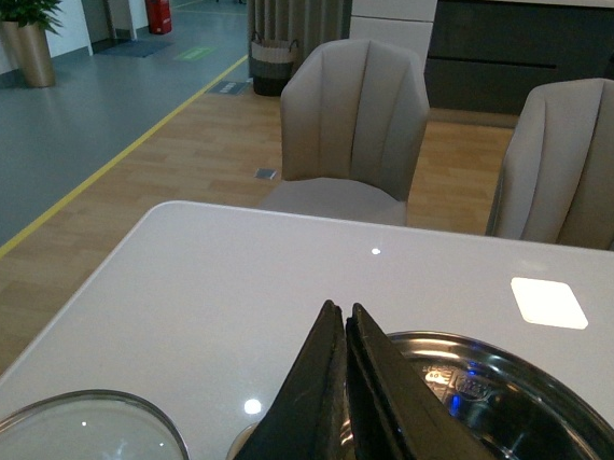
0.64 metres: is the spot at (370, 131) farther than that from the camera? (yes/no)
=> Yes.
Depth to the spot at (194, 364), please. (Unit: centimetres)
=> 49.8 centimetres.
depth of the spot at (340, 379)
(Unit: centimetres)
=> It's about 7.8 centimetres away.
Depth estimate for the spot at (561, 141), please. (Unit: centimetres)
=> 104.0 centimetres from the camera.
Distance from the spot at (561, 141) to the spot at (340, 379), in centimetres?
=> Around 116.6 centimetres.
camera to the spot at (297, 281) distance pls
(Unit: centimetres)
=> 63.0 centimetres, roughly.
